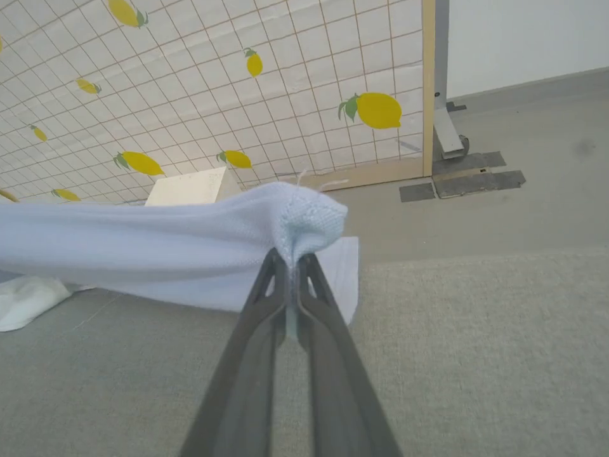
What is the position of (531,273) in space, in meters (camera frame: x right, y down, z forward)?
(0.145, 0.029, 0.209)

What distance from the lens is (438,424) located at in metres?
0.167

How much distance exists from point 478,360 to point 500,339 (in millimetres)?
19

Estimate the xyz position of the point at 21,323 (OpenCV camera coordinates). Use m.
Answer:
(-0.301, 0.101, 0.302)

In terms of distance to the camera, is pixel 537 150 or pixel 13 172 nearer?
pixel 537 150

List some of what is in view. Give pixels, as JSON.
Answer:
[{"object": "white cloth", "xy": [7, 305]}, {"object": "garment", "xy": [96, 237]}]

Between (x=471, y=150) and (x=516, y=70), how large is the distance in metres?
0.181

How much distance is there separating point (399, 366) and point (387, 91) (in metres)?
0.482

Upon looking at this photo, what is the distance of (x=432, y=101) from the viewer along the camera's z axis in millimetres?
557

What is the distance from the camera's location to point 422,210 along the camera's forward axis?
0.631 meters

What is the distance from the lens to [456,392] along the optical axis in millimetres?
175

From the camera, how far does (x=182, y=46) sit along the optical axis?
1.648 feet

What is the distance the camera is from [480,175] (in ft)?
2.115

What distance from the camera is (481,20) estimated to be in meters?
0.596

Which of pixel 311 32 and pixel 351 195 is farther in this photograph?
pixel 351 195

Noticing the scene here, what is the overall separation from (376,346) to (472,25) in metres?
0.669

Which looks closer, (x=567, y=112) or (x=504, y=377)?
(x=504, y=377)

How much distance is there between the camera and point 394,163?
2.187ft
